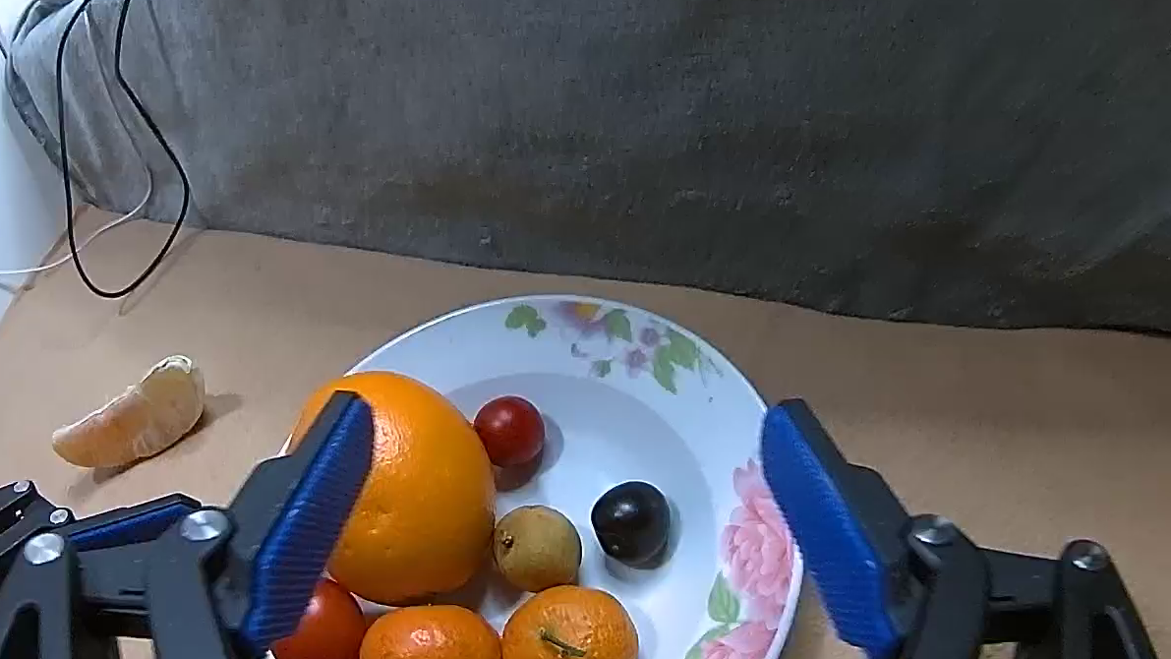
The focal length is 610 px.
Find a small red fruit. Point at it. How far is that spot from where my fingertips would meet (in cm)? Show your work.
Where the fingertips would meet: pixel (569, 412), depth ≈ 12.9 cm
Small red fruit: pixel (507, 424), depth ≈ 19.3 cm
Ahead = object depth - fingertip depth = 19.3 - 12.9 = 6.4 cm
Right of the fingertips ≈ -2.0 cm
Down from the fingertips ≈ 2.2 cm
Total distance = √(ahead² + right² + down²) = √(6.4² + (-2.0)² + 2.2²) = 7.1 cm
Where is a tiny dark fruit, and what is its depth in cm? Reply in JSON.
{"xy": [633, 517], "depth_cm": 15.6}
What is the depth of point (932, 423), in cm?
17.3
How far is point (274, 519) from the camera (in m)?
0.071
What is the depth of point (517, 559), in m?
0.152
